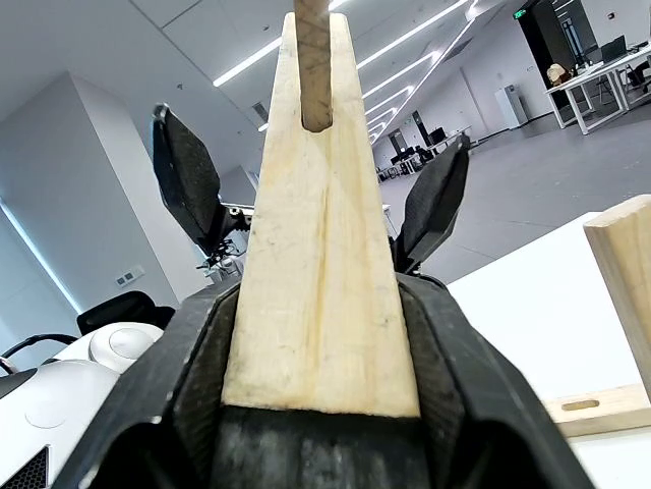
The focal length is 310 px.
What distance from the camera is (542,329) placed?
45.1 centimetres

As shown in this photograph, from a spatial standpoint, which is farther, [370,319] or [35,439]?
[35,439]

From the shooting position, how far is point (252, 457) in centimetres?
6.1

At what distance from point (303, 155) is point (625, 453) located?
0.379 meters

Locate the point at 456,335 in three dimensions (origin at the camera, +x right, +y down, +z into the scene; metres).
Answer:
(0.026, 0.014, 0.061)

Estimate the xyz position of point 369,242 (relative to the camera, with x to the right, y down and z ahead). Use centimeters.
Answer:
(1.3, -0.6, 8.6)

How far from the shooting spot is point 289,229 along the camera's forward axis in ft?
0.294

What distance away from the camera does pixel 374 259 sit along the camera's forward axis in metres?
0.083

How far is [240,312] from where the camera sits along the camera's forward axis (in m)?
0.077

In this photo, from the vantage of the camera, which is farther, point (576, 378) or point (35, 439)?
point (576, 378)

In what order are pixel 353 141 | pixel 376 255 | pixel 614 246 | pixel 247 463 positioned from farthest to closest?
1. pixel 614 246
2. pixel 353 141
3. pixel 376 255
4. pixel 247 463

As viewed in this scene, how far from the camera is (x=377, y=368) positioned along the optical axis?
0.222 ft

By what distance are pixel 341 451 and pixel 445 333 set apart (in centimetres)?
3.1

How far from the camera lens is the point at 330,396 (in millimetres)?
65

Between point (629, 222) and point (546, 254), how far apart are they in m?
0.536

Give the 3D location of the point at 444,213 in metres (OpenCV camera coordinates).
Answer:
(0.053, -0.022, 0.135)

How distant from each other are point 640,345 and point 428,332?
201 millimetres

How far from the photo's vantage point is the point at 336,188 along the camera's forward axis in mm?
96

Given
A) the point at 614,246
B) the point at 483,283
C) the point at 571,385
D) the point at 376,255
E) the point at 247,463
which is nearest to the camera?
the point at 247,463

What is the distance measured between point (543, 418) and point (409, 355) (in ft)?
0.086

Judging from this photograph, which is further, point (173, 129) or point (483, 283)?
point (483, 283)

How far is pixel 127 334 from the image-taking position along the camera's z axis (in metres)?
0.294

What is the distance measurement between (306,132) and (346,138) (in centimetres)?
1.4
